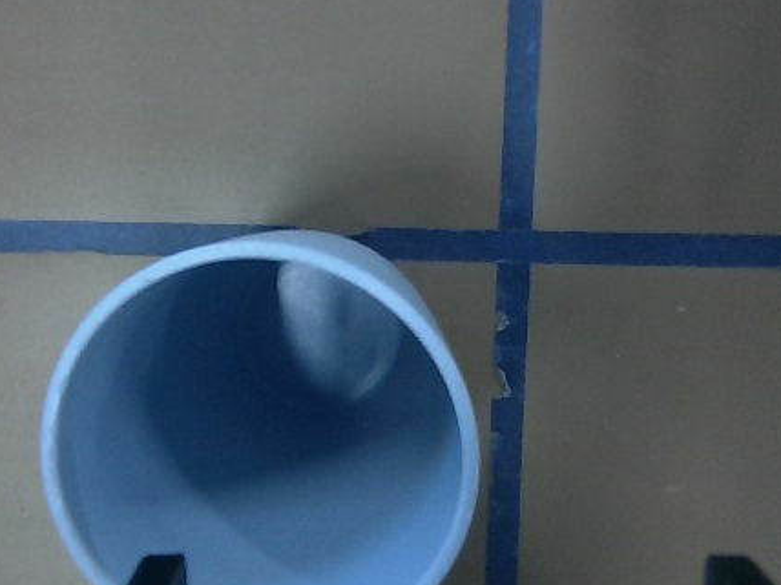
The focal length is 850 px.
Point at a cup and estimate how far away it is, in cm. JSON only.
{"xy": [261, 414], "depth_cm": 24.7}
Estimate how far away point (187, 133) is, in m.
0.249
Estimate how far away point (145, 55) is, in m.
0.246
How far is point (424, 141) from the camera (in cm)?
24.7
